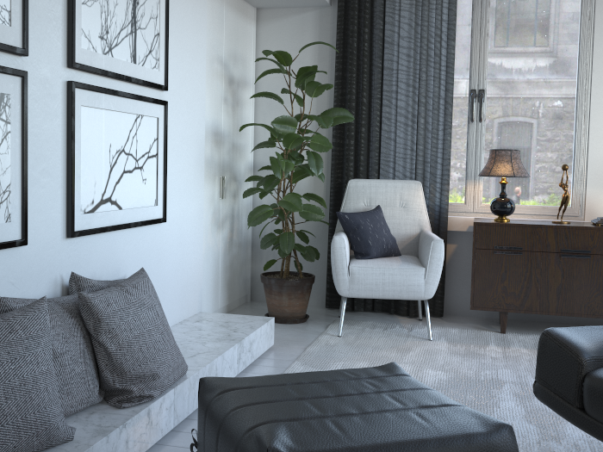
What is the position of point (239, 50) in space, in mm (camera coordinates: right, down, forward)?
(-371, -1059, 4575)

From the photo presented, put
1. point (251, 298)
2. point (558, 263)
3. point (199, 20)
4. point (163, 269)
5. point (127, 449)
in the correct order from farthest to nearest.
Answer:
point (251, 298), point (558, 263), point (199, 20), point (163, 269), point (127, 449)

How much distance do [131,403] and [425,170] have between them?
2728 mm

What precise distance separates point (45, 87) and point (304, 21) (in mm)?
2688

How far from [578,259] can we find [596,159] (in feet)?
2.42

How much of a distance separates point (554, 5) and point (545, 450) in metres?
2.91

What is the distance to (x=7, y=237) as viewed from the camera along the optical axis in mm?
2196

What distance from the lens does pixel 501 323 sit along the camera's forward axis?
4.19 metres

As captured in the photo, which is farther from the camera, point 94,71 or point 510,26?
point 510,26

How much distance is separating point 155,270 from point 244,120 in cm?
170

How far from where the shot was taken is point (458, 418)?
163 centimetres

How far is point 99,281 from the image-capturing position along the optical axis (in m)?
2.63

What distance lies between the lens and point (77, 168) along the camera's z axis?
8.40 ft

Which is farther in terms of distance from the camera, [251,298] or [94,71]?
[251,298]

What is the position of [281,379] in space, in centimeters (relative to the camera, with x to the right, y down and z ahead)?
(-5, 38, 188)

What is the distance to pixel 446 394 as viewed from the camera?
3034 millimetres

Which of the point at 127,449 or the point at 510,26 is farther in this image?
the point at 510,26

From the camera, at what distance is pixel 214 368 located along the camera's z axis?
2903mm

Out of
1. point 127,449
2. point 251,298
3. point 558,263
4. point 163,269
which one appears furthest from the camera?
point 251,298

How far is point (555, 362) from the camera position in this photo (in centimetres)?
215

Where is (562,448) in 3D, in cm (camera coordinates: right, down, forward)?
(84, 72, 250)

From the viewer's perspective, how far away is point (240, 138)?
4.67 m

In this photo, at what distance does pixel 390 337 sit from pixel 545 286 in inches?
34.5
